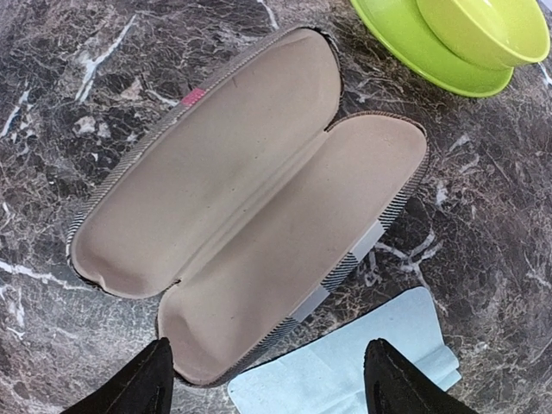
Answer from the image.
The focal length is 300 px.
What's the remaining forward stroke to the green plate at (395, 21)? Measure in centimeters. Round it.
Close to 14 centimeters.
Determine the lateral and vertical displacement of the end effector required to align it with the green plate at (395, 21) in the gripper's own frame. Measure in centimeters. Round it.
Move the gripper 9 centimeters right and 13 centimeters up.
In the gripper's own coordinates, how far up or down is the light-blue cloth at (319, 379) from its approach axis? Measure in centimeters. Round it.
The gripper should go 7 centimeters down.
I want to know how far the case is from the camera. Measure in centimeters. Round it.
Estimated at 14 centimeters.
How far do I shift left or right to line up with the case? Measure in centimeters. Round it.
1 centimeter left or so.
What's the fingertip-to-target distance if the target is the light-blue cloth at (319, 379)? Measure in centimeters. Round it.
My estimate: 8 centimeters.
